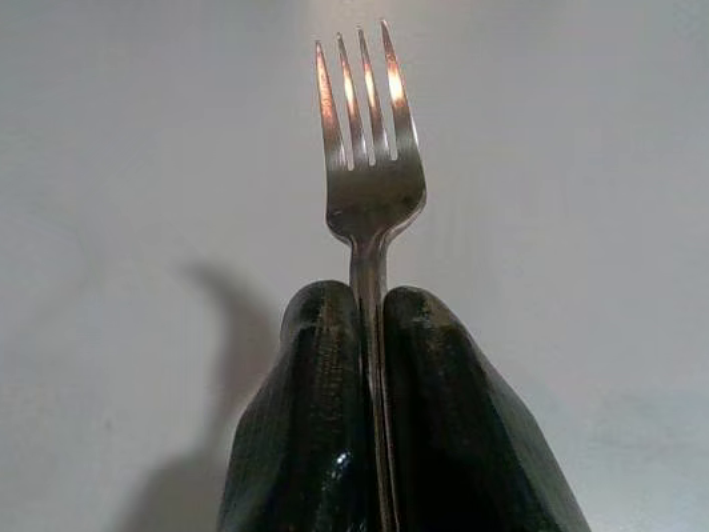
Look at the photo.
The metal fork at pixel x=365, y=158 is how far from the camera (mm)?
124

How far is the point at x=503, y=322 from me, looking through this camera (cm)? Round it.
16

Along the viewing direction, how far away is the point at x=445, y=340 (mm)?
75

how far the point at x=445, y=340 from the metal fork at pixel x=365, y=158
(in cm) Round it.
6

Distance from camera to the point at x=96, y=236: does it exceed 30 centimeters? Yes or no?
No

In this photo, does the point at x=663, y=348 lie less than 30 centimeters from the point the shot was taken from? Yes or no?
Yes

